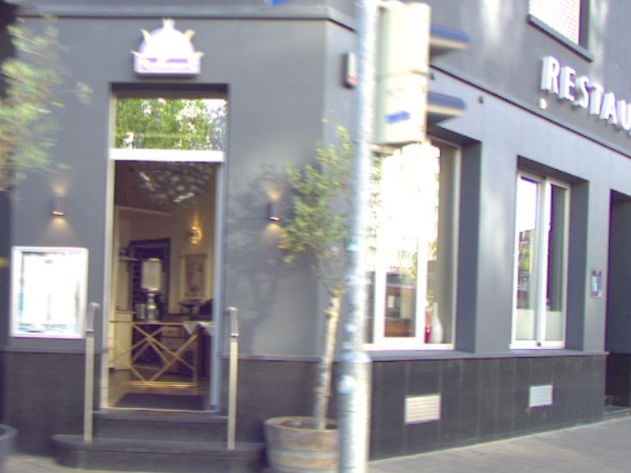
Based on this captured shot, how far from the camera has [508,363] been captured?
10099 millimetres

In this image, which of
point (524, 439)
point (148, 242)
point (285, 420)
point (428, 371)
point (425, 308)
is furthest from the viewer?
point (148, 242)

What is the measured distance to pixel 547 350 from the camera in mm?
11858

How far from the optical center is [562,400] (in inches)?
456

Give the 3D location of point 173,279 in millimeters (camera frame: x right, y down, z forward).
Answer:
(-2288, 646, 12905)

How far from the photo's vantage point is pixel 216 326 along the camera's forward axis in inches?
295

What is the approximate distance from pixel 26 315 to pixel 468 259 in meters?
5.22

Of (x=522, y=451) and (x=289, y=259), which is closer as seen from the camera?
(x=289, y=259)

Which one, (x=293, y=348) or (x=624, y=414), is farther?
(x=624, y=414)

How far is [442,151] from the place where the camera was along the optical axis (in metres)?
10.3

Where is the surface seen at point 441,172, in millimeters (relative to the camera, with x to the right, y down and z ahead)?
(1436, -720, 10306)

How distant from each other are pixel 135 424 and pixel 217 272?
5.18 feet

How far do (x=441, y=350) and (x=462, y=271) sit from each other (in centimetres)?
124

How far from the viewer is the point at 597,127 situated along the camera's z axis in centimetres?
1285

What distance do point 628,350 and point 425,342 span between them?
20.2 feet

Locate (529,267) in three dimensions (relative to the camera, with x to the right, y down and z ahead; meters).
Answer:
(2.84, 0.44, 11.97)

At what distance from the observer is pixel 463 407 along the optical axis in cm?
926

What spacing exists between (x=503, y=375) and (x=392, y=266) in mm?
1808

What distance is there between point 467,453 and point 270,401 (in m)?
2.58

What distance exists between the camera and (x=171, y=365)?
12.2m

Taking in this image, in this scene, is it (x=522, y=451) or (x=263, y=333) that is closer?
(x=263, y=333)

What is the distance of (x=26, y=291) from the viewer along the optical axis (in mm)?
6913

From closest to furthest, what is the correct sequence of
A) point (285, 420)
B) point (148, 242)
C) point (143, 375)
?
1. point (285, 420)
2. point (143, 375)
3. point (148, 242)
